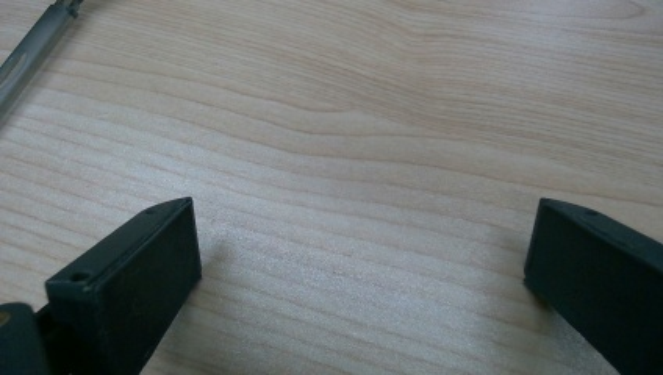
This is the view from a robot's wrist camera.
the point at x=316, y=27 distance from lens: 14.2 cm
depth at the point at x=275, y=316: 9.3 cm
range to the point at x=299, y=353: 8.9 cm
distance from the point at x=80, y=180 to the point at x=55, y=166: 1.2 cm
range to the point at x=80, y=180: 11.2 cm
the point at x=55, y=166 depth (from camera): 11.4 cm
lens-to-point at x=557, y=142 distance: 11.5 cm
